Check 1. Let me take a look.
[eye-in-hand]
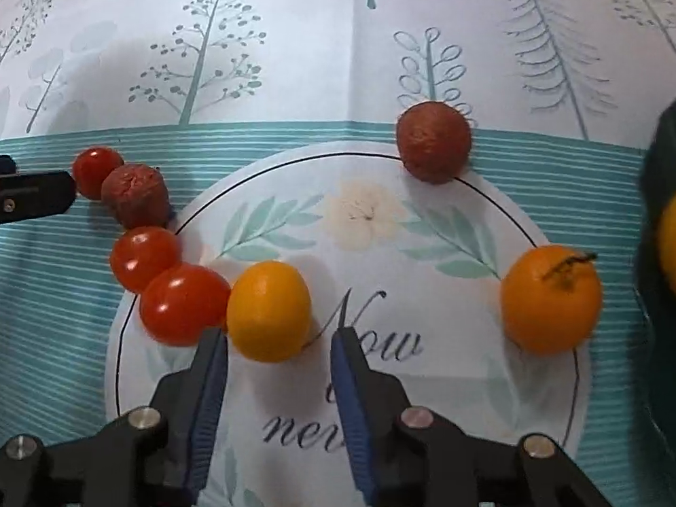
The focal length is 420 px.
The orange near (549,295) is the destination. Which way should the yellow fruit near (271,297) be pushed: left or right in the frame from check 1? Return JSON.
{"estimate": "right"}

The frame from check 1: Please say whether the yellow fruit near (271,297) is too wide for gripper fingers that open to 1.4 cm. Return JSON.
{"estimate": true}

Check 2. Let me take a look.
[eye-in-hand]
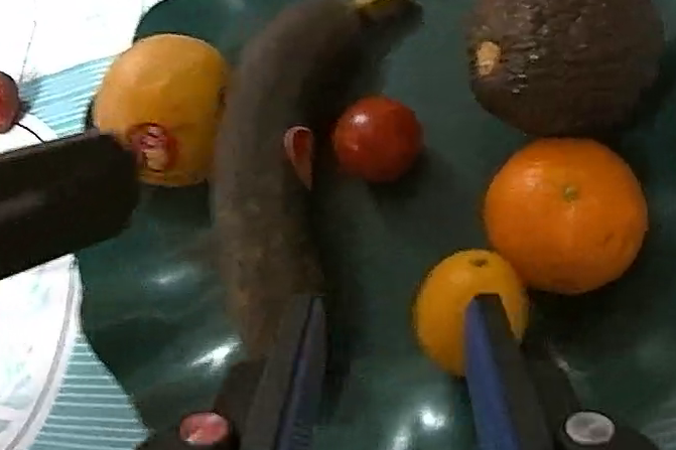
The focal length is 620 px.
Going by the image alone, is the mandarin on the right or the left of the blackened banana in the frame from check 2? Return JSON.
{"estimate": "right"}

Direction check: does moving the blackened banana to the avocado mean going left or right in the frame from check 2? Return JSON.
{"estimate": "right"}

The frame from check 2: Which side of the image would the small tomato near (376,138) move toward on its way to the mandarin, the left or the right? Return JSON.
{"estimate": "right"}

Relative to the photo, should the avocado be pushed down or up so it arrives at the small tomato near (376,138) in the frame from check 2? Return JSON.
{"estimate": "down"}

